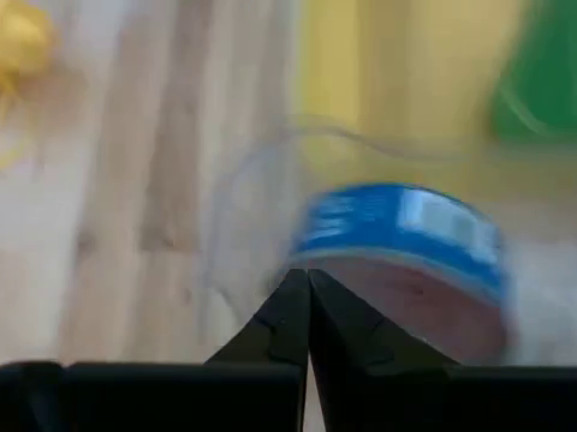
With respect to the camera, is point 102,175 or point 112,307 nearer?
point 112,307

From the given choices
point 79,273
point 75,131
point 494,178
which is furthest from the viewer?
point 75,131

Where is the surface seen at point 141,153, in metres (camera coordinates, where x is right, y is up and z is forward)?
(-0.097, 0.041, 0.250)

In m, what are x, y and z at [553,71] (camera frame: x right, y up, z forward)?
(0.097, 0.053, 0.147)

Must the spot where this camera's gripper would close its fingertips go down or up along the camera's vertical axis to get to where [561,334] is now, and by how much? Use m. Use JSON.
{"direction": "down", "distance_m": 0.035}

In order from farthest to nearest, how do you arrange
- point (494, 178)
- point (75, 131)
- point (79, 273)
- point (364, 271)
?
point (75, 131) > point (79, 273) > point (494, 178) > point (364, 271)

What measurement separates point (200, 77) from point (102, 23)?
105 millimetres

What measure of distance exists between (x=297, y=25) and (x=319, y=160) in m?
0.102

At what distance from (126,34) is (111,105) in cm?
6.2

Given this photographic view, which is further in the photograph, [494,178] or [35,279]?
[35,279]

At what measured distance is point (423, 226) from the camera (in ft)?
0.424

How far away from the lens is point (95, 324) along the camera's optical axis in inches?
8.62

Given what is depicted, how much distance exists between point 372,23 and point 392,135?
0.269ft

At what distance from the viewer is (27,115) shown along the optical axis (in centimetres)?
27.7

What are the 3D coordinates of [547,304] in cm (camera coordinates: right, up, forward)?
(12.1, -4.2, 18.8)

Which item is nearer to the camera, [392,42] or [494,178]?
[494,178]

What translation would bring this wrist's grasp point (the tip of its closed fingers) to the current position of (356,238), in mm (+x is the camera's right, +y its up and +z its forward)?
(17, 12, 19)

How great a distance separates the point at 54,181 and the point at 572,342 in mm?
306

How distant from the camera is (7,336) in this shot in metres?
0.225

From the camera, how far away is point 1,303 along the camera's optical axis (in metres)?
0.233

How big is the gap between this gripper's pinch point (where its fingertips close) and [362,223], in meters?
0.032

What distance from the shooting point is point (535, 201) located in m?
0.202

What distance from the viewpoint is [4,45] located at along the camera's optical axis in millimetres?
239

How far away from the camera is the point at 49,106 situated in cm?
27.6

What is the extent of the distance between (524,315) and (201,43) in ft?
0.836

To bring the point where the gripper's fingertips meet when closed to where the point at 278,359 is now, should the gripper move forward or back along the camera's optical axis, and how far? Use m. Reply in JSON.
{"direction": "back", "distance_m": 0.051}

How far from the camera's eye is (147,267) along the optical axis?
8.86 inches
